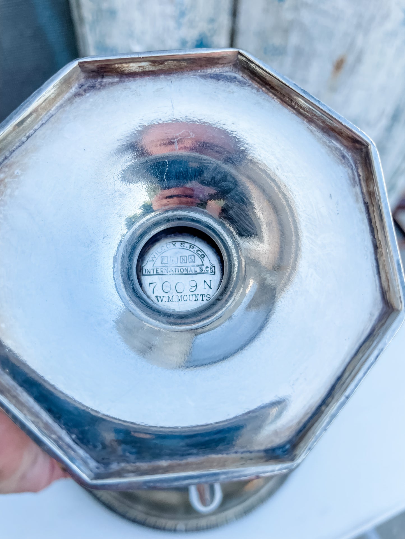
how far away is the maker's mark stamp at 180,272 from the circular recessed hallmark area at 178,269 0.1 centimeters
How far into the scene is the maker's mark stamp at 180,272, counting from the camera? 11.5 centimeters
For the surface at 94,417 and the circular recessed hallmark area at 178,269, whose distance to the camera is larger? the circular recessed hallmark area at 178,269
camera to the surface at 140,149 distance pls 10.6 centimeters
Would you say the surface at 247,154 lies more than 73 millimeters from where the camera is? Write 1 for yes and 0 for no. 1
